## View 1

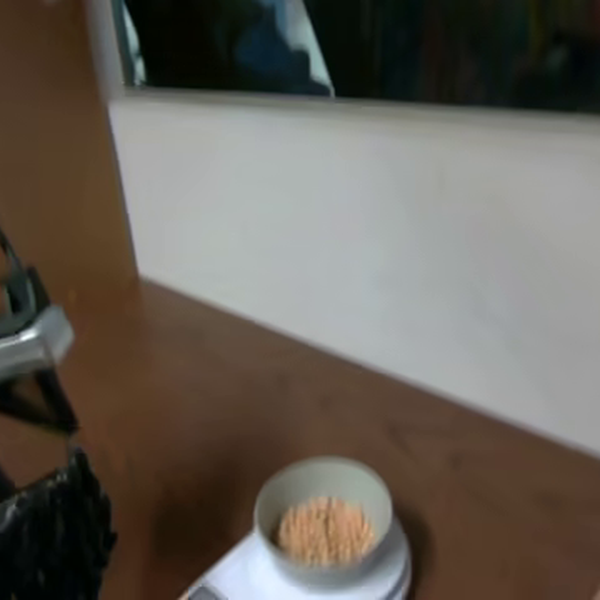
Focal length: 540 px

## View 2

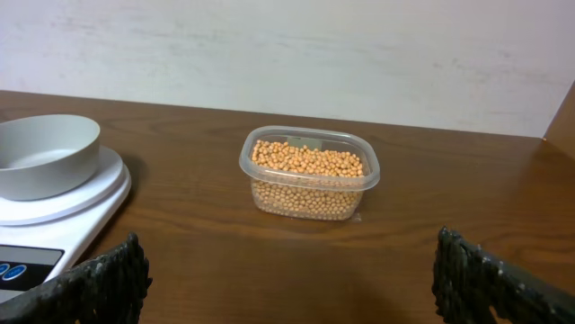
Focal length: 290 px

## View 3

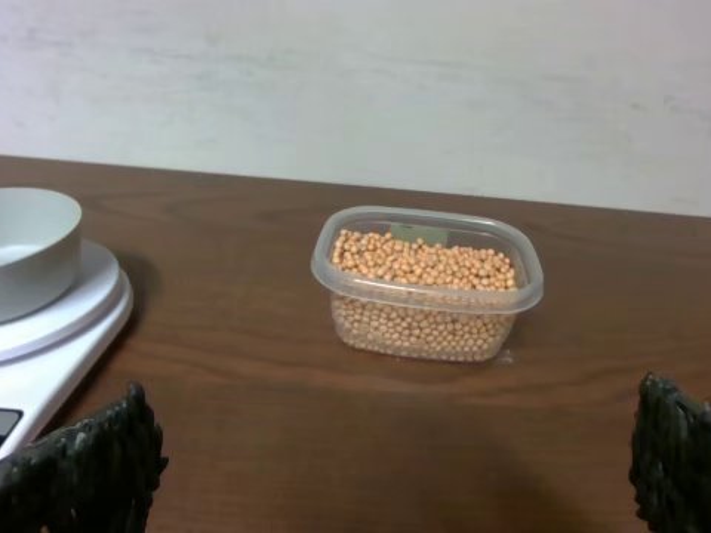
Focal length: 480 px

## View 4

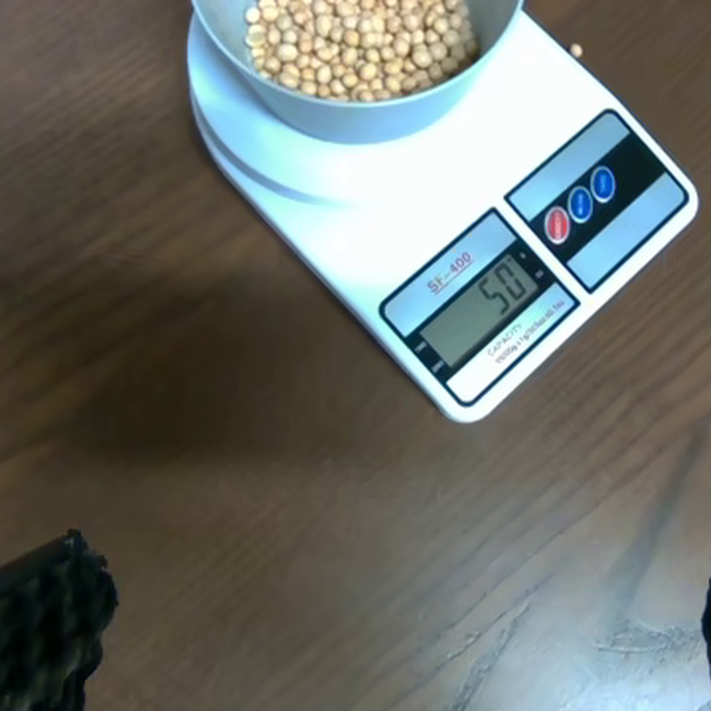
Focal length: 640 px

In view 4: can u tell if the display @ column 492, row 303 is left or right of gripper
right

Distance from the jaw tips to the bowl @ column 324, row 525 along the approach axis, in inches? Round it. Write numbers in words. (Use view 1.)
eleven inches

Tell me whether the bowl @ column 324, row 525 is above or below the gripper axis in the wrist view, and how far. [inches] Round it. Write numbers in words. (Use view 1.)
thirteen inches down

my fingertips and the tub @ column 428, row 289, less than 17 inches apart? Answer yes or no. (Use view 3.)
yes

